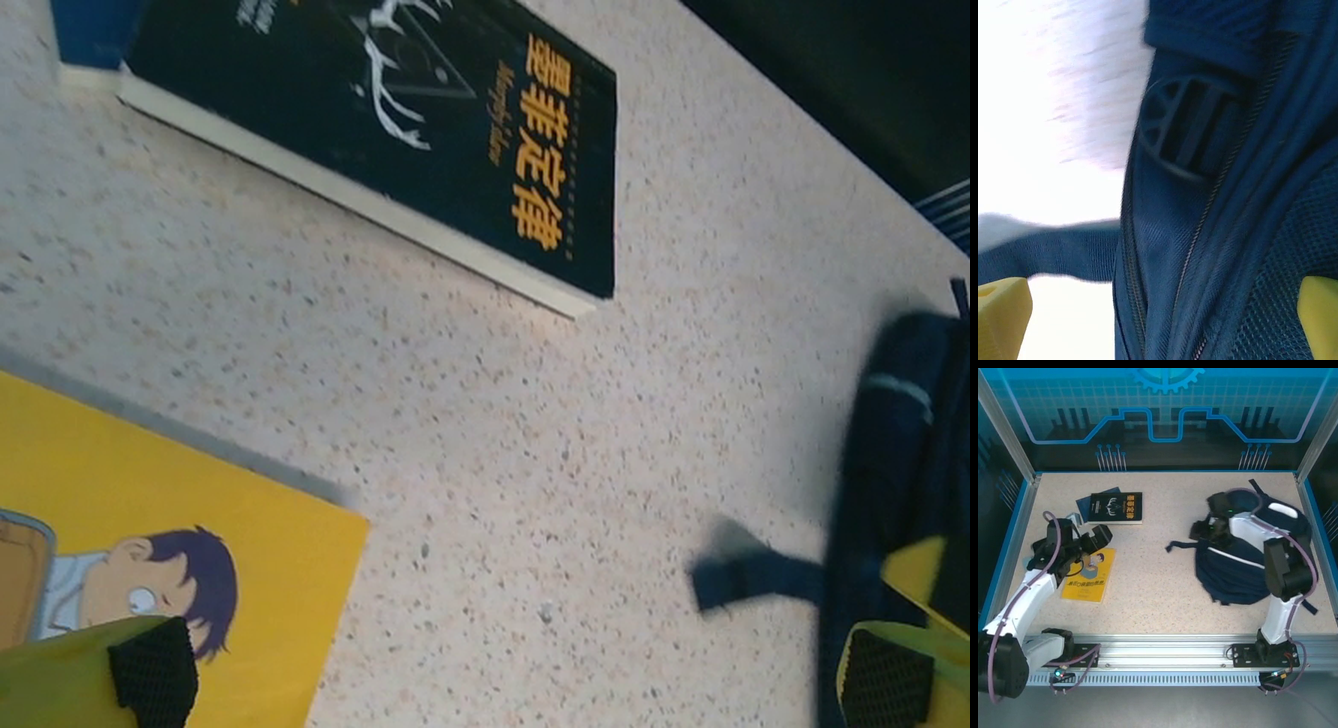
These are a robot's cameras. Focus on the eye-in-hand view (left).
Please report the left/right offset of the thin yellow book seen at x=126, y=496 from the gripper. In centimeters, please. 11.2 centimeters to the left
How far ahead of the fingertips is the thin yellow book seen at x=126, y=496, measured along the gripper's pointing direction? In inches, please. 3.5 inches
